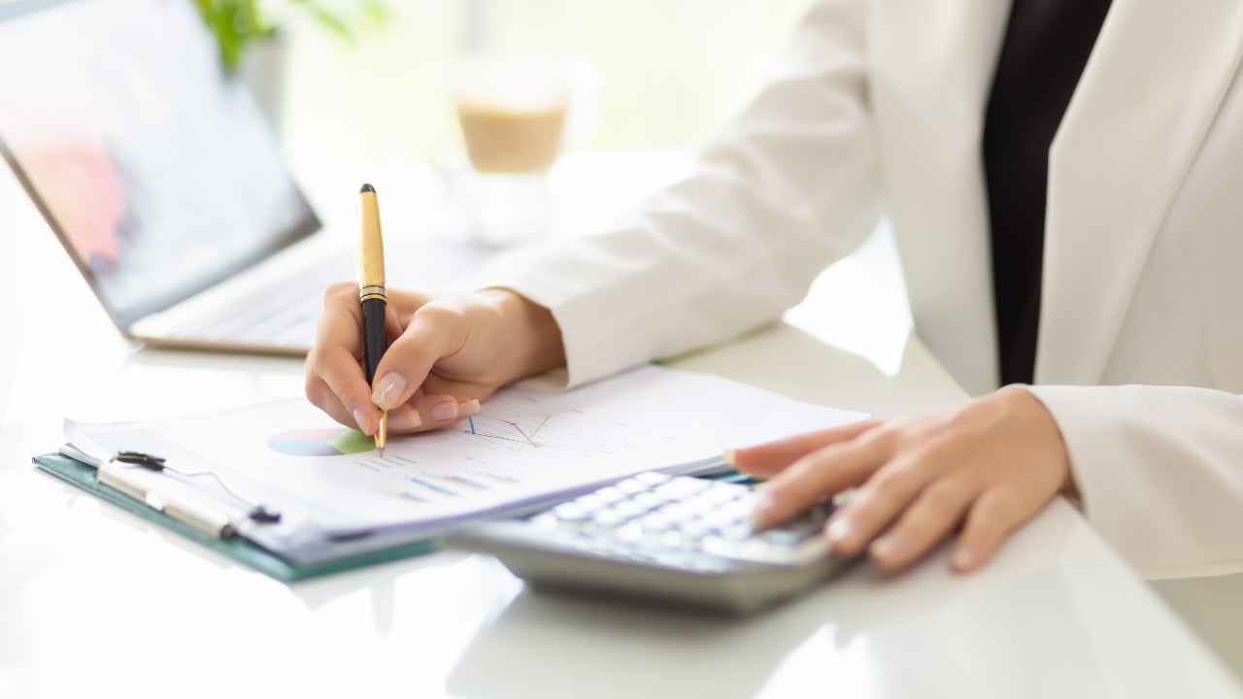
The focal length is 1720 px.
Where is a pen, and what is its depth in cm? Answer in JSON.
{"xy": [371, 291], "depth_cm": 70.6}
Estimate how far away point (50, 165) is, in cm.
82.3
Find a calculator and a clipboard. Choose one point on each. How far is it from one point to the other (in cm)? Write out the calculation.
Calculator: pixel (661, 547), depth ≈ 55.0 cm
Clipboard: pixel (231, 543), depth ≈ 59.9 cm
Gap in the image plane ≈ 14.8 cm
Depth gap = 59.9 - 55.0 = 4.9 cm
Straight-line distance = √(gap in the image plane² + depth gap²) = √(14.8² + 4.9²) = 15.6 cm
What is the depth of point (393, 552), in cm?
59.0
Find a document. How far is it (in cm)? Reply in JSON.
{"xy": [464, 452], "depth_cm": 66.3}
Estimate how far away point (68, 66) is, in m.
0.866
